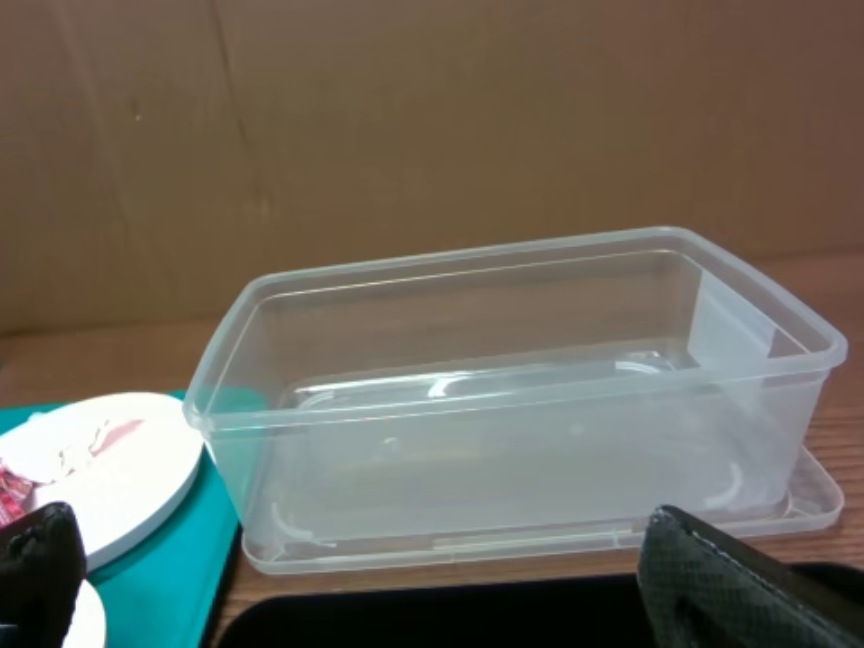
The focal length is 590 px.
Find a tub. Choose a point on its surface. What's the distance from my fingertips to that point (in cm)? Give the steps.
Where the fingertips would meet: at (357, 536), depth ~ 9.5 cm
Tub: at (508, 396), depth ~ 26.3 cm
Ahead = object depth - fingertip depth = 26.3 - 9.5 = 16.8 cm
Right of the fingertips ~ 6.7 cm
Down from the fingertips ~ -0.1 cm
Distance = sqrt(ahead**2 + right**2 + down**2) = sqrt(16.8**2 + 6.7**2 + (-0.1)**2) = 18.1 cm
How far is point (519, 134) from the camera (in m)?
0.547
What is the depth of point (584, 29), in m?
0.503
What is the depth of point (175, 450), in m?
0.406
